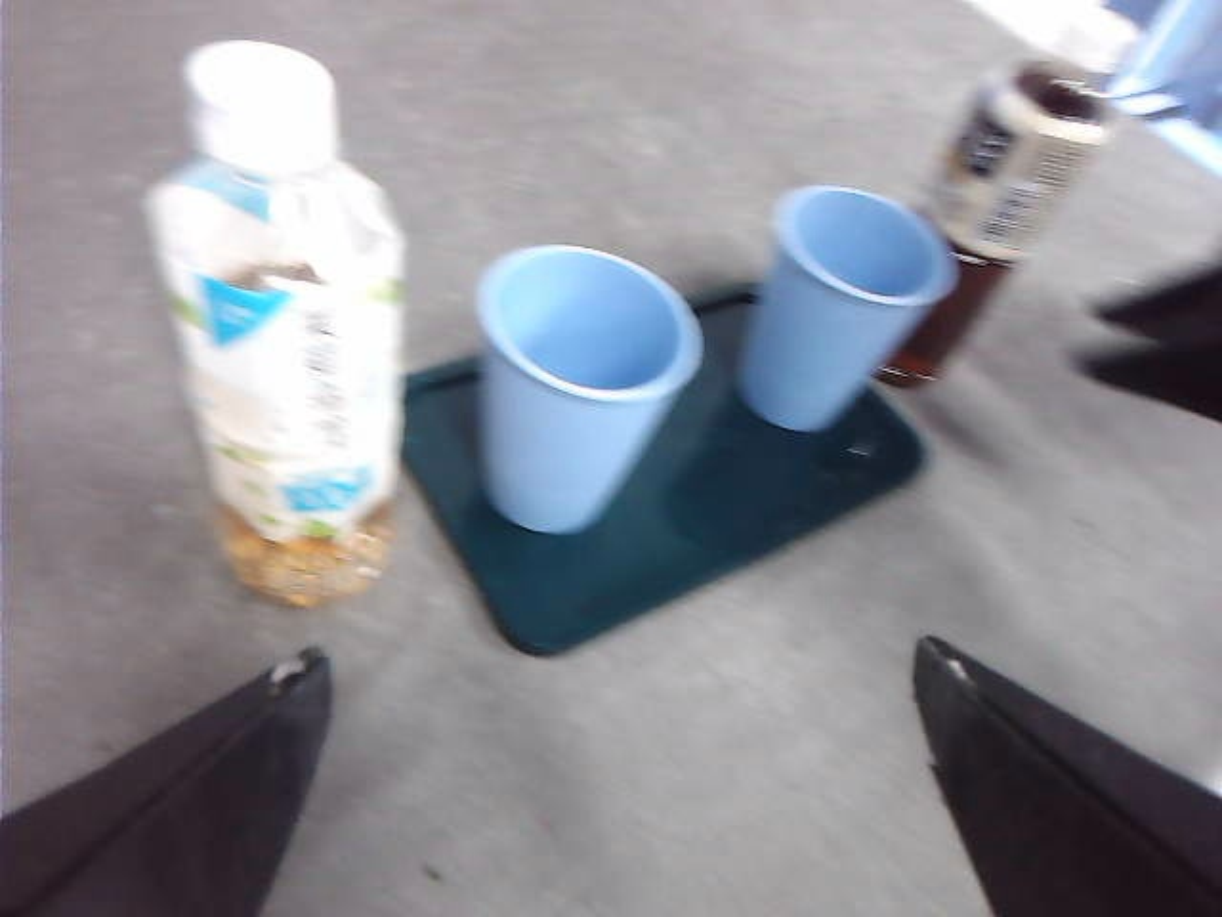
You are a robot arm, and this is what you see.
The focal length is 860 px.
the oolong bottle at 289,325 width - 64 millimeters
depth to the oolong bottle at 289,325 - 232 millimeters
